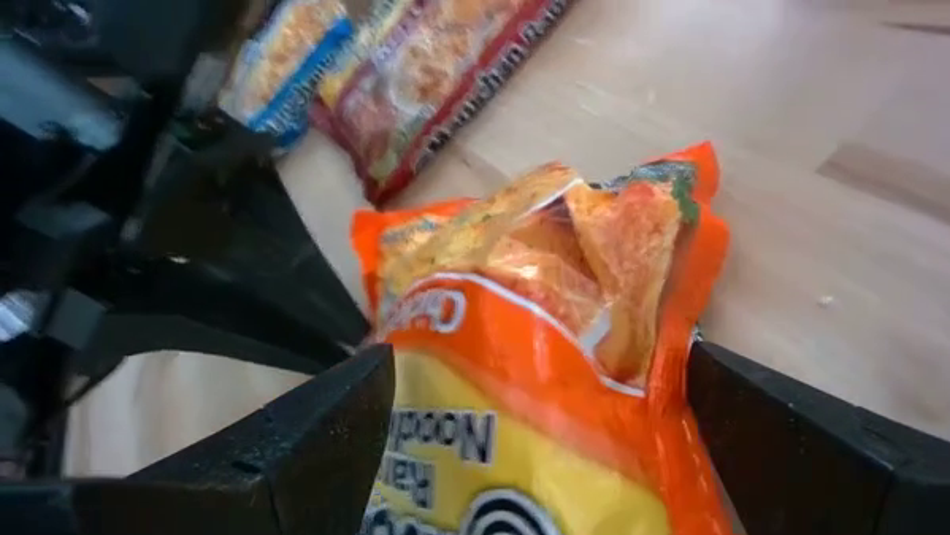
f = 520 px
Q: If I want the fingers aimed exactly at the packet @ 544,475, how do I shift them without going forward? (Unit: cm)
A: Left: 0.3 cm, down: 0.9 cm.
